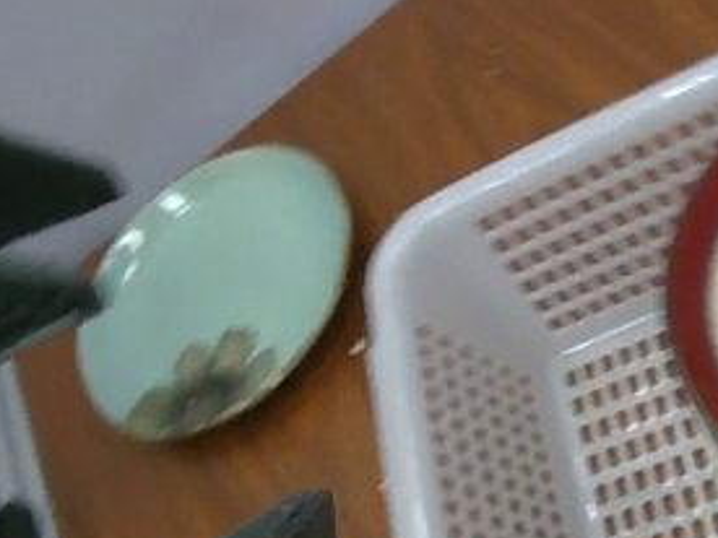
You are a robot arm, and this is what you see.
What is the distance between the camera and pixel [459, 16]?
67.2 centimeters

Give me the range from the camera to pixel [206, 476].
59.5 centimeters

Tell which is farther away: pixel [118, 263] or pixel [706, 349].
pixel [118, 263]

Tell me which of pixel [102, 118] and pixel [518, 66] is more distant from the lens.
pixel [102, 118]

